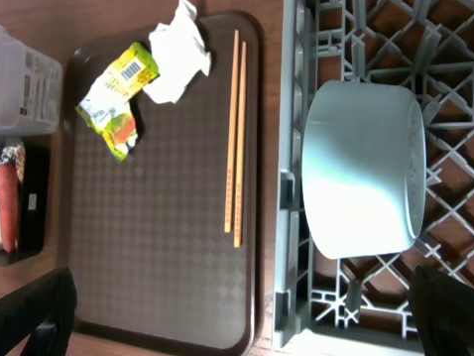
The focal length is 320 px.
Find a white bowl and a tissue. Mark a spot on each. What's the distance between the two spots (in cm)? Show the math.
White bowl: pixel (364, 132), depth ≈ 16.4 cm
Tissue: pixel (177, 45), depth ≈ 39.2 cm
Offset in the image plane ≈ 19.9 cm
Depth offset = 39.2 − 16.4 = 22.8 cm
Straight-line distance = √(offset in the image plane² + depth offset²) = √(19.9² + 22.8²) = 30.3 cm
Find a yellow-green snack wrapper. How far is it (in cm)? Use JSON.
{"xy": [131, 72], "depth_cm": 41.8}
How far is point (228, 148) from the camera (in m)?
0.38
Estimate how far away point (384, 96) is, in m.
0.17
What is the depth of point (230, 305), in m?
0.37
